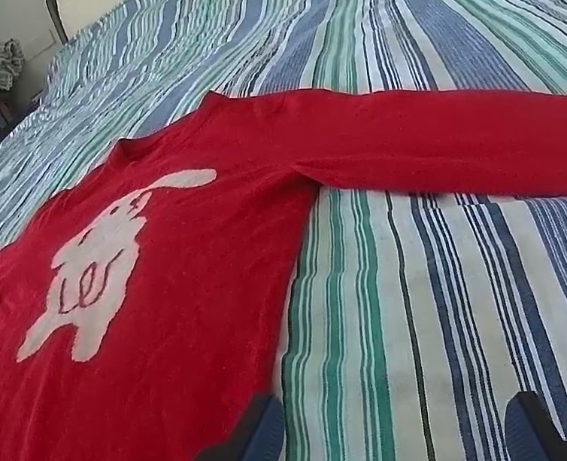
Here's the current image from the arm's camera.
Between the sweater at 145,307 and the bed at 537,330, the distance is 0.224m.
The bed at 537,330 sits 0.165m from the camera.
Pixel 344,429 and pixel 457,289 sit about 0.082m from each other.
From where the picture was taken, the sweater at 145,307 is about 0.282m away.
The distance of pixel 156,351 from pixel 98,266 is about 0.144m.
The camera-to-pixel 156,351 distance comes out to 0.246m.
